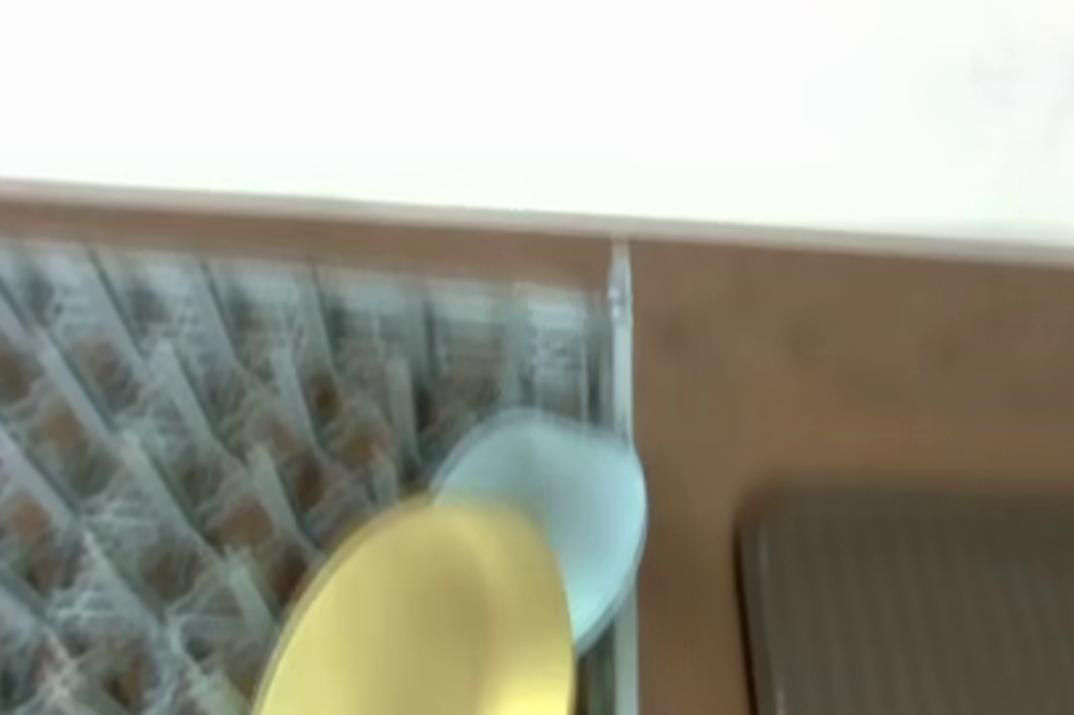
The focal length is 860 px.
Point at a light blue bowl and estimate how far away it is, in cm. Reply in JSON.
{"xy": [542, 463], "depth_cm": 36.2}
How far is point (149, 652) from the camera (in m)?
0.404
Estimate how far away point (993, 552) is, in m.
0.521
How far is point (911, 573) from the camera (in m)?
0.504
